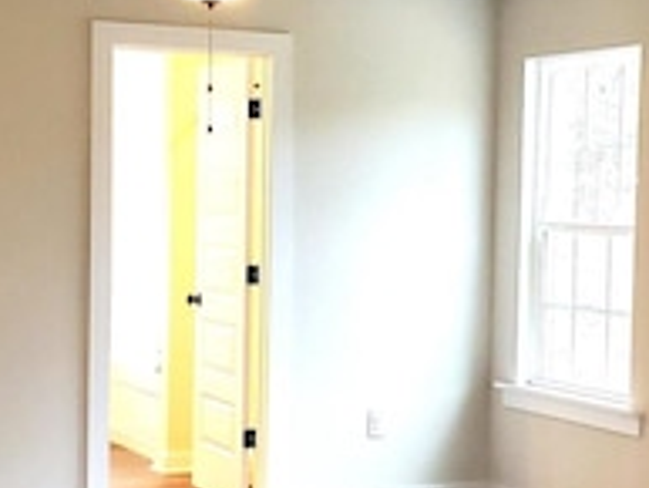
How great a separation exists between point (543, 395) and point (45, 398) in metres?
2.08

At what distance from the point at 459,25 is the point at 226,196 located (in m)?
1.28

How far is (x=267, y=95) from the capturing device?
20.7ft

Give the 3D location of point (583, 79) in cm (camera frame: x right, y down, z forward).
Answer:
(110, -70, 629)

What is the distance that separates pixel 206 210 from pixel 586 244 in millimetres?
1789

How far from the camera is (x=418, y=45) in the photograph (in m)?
6.53

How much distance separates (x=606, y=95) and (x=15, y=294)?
2.53 metres

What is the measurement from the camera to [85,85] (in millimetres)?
5951

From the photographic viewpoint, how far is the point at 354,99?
6422mm

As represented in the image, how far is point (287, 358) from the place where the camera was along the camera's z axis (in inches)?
251

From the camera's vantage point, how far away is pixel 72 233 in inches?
235

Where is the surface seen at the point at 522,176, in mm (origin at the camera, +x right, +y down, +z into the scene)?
(873, -295, 6494)

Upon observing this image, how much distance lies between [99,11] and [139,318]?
2.62 meters

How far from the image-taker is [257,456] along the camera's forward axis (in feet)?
21.0

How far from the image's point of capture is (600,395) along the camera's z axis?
6.05m

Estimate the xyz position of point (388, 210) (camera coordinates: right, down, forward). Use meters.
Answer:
(0.28, -0.15, 6.52)

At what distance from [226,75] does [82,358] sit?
4.74 feet

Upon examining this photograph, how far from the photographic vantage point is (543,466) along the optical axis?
6.35 metres
